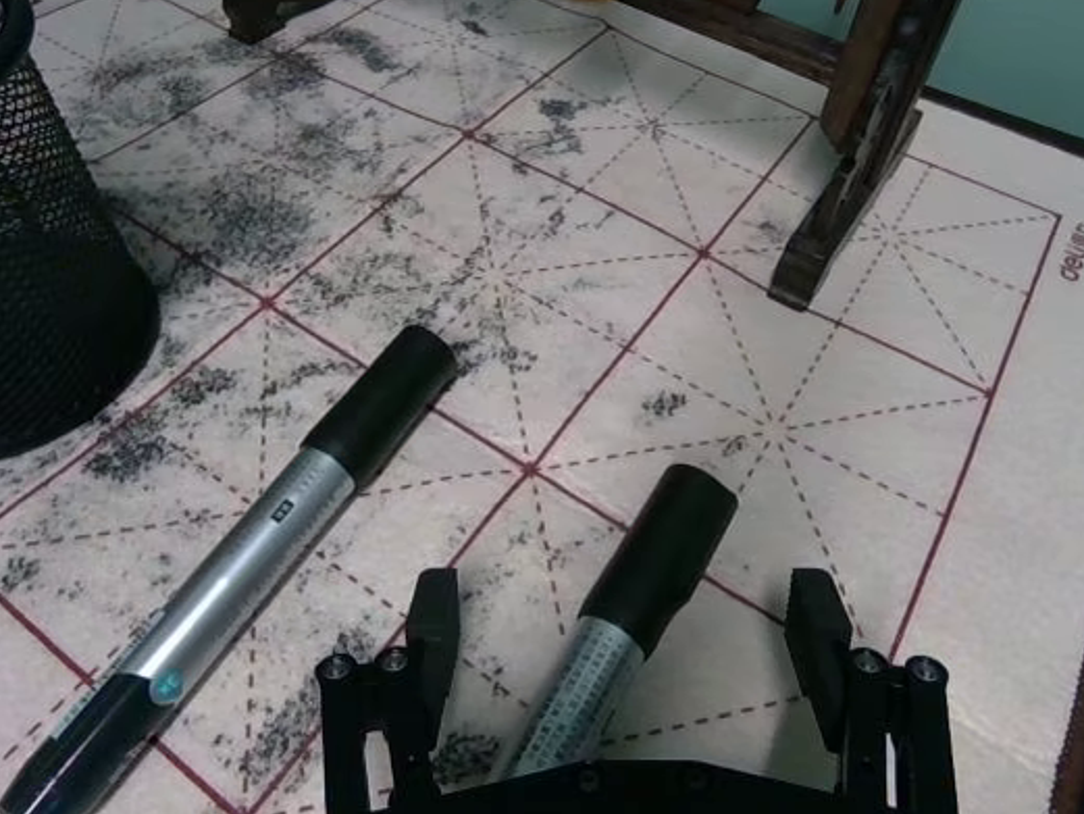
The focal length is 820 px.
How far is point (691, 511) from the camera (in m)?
0.195
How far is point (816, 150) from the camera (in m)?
0.315
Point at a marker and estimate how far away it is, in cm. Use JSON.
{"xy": [84, 760], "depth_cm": 15.8}
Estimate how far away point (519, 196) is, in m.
0.287
